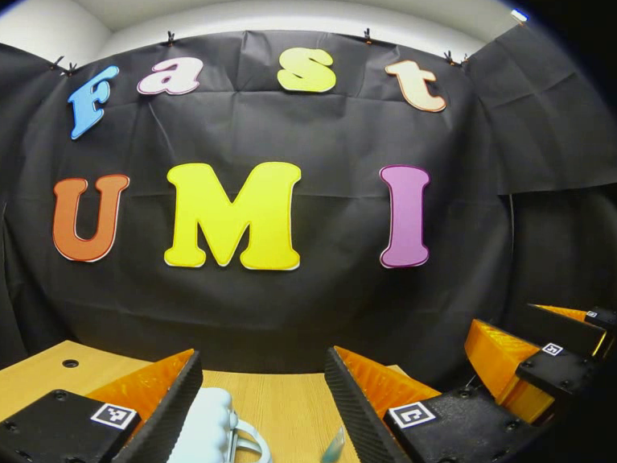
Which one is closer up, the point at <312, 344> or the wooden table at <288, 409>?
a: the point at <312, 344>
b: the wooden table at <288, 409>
b
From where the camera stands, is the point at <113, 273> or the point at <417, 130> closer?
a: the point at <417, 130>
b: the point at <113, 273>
b
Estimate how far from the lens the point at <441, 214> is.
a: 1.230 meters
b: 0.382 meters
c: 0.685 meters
c
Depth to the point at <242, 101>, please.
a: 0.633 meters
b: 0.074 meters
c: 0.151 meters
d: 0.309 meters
a
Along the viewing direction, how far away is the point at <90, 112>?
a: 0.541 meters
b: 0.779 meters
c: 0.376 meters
a
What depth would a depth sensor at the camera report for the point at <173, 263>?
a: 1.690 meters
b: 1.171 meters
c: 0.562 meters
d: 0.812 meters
c
